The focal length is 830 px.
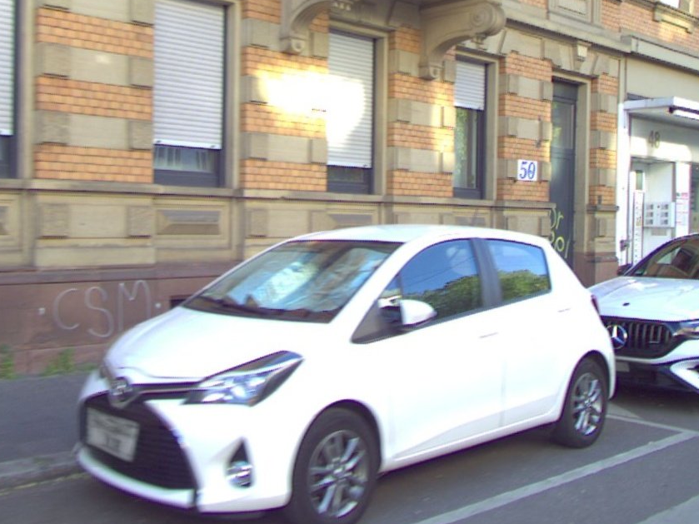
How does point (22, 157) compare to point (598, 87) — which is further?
point (598, 87)

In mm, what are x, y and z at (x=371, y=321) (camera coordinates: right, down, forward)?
(107, 300, 4421)

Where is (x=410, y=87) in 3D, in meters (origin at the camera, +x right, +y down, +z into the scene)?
(0.79, -2.21, 10.96)

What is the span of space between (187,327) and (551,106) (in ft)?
33.1

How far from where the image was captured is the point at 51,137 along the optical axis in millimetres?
7415

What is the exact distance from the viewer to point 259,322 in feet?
14.4

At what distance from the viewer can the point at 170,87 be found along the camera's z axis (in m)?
8.67

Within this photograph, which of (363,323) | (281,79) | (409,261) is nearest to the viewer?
(363,323)

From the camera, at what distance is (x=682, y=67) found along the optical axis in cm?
1625

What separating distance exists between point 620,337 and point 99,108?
5208 mm

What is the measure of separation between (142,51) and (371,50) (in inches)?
146

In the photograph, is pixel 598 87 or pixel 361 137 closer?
pixel 361 137

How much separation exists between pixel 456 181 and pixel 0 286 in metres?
7.46

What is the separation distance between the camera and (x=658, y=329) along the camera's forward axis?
23.1ft

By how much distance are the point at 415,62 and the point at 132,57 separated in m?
4.32

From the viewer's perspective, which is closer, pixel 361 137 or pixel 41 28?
pixel 41 28

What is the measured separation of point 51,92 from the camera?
24.3 feet

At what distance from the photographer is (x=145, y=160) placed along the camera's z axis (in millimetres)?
8180

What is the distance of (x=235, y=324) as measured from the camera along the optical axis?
4.40m

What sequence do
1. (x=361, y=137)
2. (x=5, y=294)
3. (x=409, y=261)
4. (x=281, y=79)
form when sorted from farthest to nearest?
1. (x=361, y=137)
2. (x=281, y=79)
3. (x=5, y=294)
4. (x=409, y=261)

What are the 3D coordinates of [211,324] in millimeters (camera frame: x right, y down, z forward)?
(-761, 328, 4489)

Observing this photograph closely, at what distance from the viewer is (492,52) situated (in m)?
12.5

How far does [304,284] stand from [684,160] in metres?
13.6
